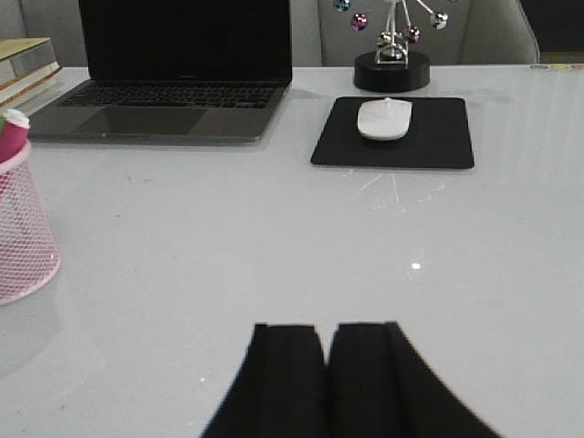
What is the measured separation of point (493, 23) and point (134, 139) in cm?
59.9

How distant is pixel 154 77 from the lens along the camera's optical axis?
82.9 cm

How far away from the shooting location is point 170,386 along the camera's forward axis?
33.5cm

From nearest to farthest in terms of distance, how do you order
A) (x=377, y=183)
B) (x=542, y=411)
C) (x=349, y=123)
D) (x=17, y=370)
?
(x=542, y=411)
(x=17, y=370)
(x=377, y=183)
(x=349, y=123)

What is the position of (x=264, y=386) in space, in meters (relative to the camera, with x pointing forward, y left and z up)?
(0.093, 0.004, -0.027)

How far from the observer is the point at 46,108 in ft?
2.44

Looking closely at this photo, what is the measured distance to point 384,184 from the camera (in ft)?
1.74

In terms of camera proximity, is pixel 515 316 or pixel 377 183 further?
pixel 377 183

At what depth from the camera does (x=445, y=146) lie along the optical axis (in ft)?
1.93

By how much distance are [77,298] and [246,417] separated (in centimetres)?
36.0

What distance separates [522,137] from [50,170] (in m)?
0.50

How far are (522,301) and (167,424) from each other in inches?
9.25

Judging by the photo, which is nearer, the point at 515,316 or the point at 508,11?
the point at 515,316

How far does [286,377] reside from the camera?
3.76 inches

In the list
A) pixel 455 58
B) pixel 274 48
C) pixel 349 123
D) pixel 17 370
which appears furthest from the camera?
pixel 455 58

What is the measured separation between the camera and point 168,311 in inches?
15.49

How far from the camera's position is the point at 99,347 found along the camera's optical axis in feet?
1.21

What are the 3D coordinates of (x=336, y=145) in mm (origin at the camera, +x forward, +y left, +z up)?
(609, -48, 79)

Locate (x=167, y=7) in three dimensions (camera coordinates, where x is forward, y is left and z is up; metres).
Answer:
(0.789, 0.170, 0.289)

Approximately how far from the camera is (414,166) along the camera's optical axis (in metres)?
0.56

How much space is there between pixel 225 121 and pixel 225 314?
0.34 meters

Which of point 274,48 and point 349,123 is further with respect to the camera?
point 274,48
